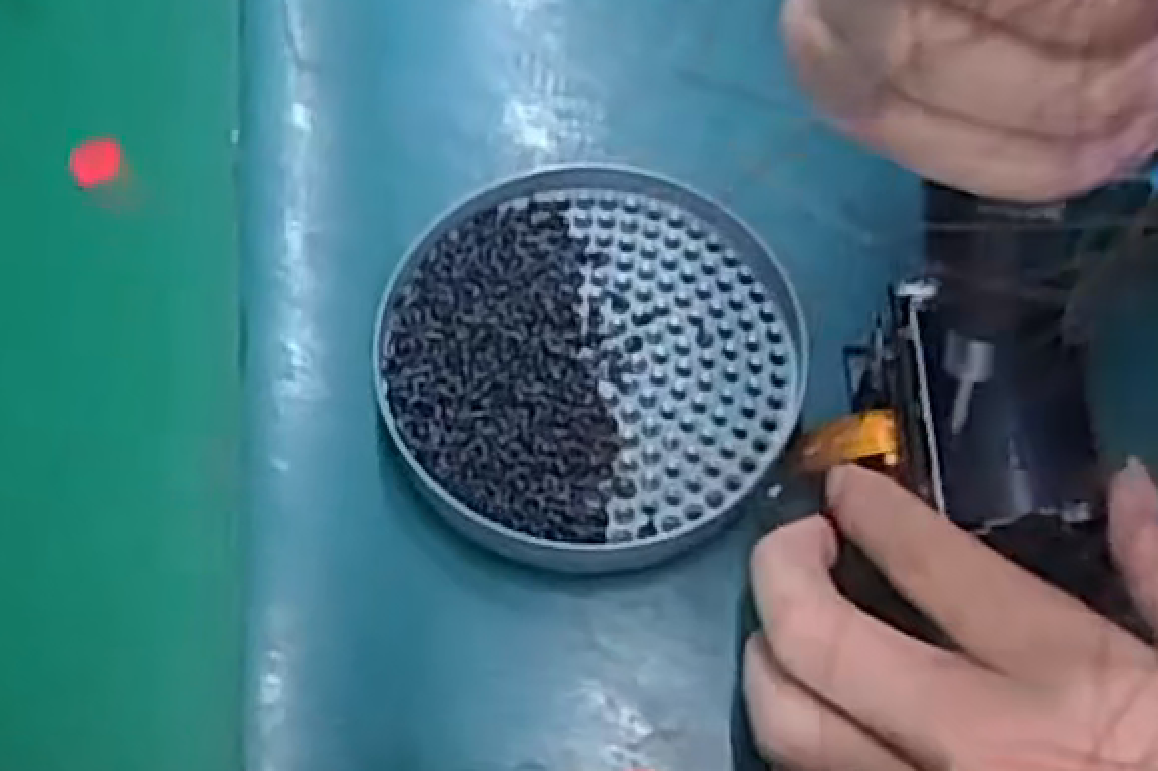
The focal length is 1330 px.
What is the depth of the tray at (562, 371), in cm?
36.4
